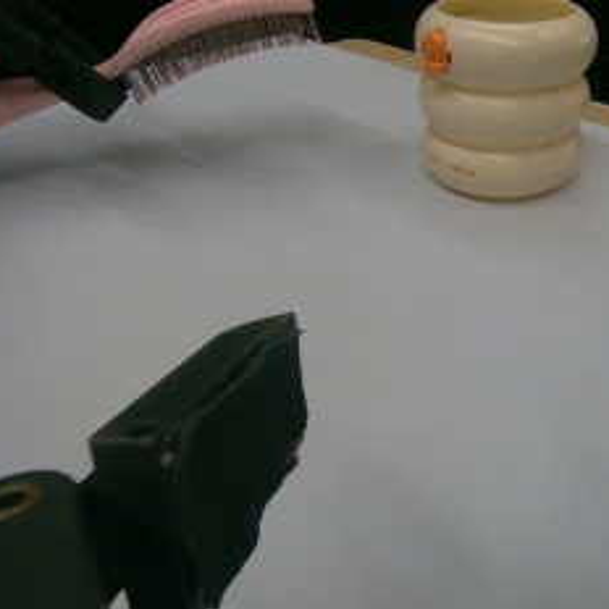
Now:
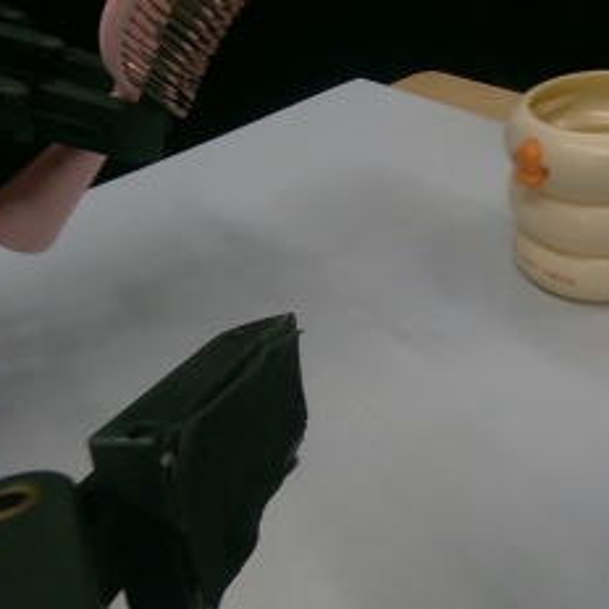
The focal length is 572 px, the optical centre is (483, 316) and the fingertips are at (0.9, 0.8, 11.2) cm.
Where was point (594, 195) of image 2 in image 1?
[493, 83]
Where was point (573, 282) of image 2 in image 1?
[474, 174]
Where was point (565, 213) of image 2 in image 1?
[467, 104]
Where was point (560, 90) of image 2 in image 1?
[465, 3]
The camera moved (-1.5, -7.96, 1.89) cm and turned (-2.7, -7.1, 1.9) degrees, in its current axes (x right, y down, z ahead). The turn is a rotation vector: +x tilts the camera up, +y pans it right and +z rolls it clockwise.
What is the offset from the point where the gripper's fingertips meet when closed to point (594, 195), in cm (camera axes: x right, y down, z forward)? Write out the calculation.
Same point in image 1: (493, 83)
Lens distortion: small
Without the rotation = (493, 83) rotated by (2.7, 7.1, -1.9) degrees = (557, 47)
Disparity in y = 47 - 195 = -148 px
Pixels from centre = 47 - 316 = -269 px
Depth = (focal length * move down - pixels from centre * move ahead) / disparity = (572 * (-7.96) - (-269) * 1.89) / (-148) = (-4553.12 - (-508.41)) / (-148) = -4044.71 / (-148) = 27.3 cm
Right of the camera = (x - centre x) * depth / focal length = (594 - 483) * 27.3 / 572 = 5.3 cm
Down from the camera = (y - centre y) * depth / focal length = (195 - 316) * 27.3 / 572 = -5.8 cm
Offset = (right, down, depth) - fingertips = (5.3, -5.8, 27.3) - (0.9, 0.8, 11.2) = (4.4, -6.6, 16.1) cm
Between the fingers? no
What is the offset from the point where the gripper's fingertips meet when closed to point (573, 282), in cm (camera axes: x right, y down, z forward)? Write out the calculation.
Same point in image 1: (474, 174)
Lens distortion: small
Without the rotation = (474, 174) rotated by (2.7, 7.1, -1.9) degrees = (540, 143)
Disparity in y = 143 - 282 = -139 px
Pixels from centre = 143 - 316 = -173 px
Depth = (focal length * move down - pixels from centre * move ahead) / disparity = (572 * (-7.96) - (-173) * 1.89) / (-139) = (-4553.12 - (-326.97)) / (-139) = -4226.15 / (-139) = 30.4 cm
Right of the camera = (x - centre x) * depth / focal length = (573 - 483) * 30.4 / 572 = 4.8 cm
Down from the camera = (y - centre y) * depth / focal length = (282 - 316) * 30.4 / 572 = -1.8 cm
Offset = (right, down, depth) - fingertips = (4.8, -1.8, 30.4) - (0.9, 0.8, 11.2) = (3.9, -2.6, 19.2) cm
Between the fingers? no
